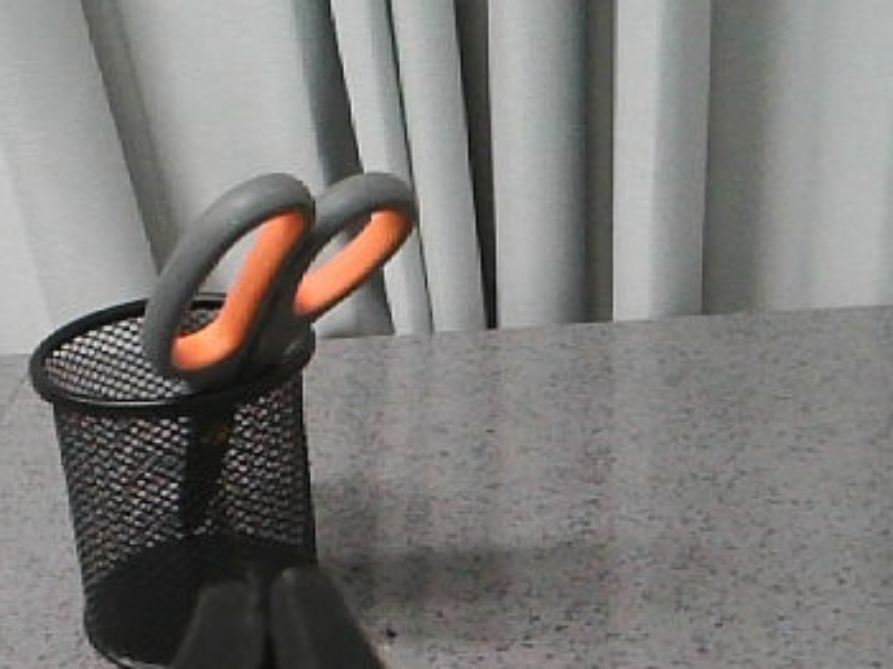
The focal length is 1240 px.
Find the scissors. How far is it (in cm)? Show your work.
Location: (281, 293)
Opposite edges: (156, 370), (357, 175)
Size in pixels = sqrt((357 - 156)^2 + (370 - 175)^2) = 280 px
Actual size: about 7.5 cm
Distance from the camera = focal length * actual size / size in pixels = 1240 * 7.5 / 280 = 33.2 cm
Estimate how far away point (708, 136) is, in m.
0.622
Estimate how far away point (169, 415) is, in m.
0.347
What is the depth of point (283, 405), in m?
0.371
